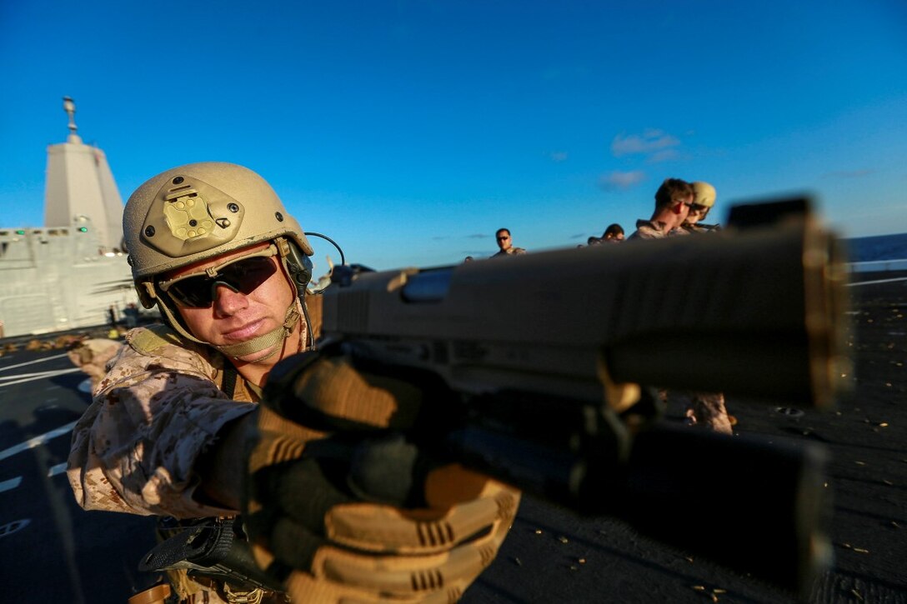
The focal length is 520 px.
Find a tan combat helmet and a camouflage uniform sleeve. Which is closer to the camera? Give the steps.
Tan combat helmet: pixel (209, 232), depth: about 77.0 cm
Camouflage uniform sleeve: pixel (150, 431), depth: about 56.8 cm
Comparison: 56.8 < 77.0
Closer to the camera: camouflage uniform sleeve
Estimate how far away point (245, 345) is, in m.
0.769
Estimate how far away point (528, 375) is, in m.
0.382
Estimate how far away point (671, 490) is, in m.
0.342
